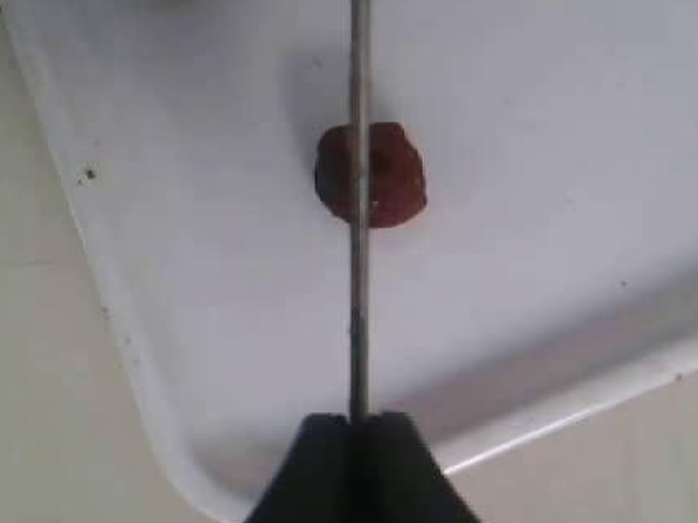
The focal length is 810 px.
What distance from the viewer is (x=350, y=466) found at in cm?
10.2

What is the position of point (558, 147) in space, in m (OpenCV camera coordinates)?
(0.049, -0.027, 0.190)

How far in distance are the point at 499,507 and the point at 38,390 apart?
0.11 metres

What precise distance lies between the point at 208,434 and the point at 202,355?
0.02m

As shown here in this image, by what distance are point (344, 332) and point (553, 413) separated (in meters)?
0.05

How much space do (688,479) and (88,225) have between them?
0.15 m

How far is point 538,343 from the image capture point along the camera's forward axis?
183mm

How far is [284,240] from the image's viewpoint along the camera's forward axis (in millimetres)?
195

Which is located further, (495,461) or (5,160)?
(5,160)

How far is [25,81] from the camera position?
0.21 m

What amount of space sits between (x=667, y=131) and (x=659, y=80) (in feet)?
0.04

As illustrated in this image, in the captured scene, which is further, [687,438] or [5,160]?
[5,160]

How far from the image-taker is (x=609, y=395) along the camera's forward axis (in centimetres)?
17.4

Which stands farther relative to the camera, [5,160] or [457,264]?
[5,160]

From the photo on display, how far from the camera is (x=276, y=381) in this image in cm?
18.9

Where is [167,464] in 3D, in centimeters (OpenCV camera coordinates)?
(-4.1, 4.6, 18.5)

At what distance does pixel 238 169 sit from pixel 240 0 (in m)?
0.04

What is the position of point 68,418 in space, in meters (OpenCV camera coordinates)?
(-0.067, 0.037, 0.195)

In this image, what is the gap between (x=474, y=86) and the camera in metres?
0.20

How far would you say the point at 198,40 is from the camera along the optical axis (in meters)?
0.21

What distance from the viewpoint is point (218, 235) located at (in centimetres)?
19.7
